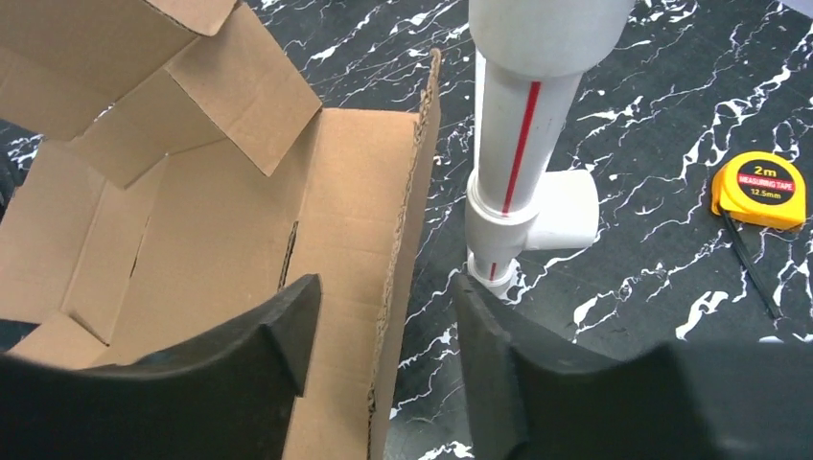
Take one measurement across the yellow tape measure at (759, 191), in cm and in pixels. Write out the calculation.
Physical span: about 5.9 cm
Endpoints: (753, 224), (768, 152)
Apparent span = sqrt((768 - 753)^2 + (224 - 152)^2) = 74 px
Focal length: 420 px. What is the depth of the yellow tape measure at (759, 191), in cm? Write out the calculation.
Depth = focal length * physical span / apparent span = 420 * 5.9 / 74 = 33.5 cm
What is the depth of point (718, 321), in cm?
30.7
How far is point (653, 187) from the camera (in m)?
0.352
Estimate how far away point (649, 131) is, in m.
0.371
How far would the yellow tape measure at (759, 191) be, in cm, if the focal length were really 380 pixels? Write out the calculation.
Depth = focal length * physical span / apparent span = 380 * 5.9 / 74 = 30.3 cm
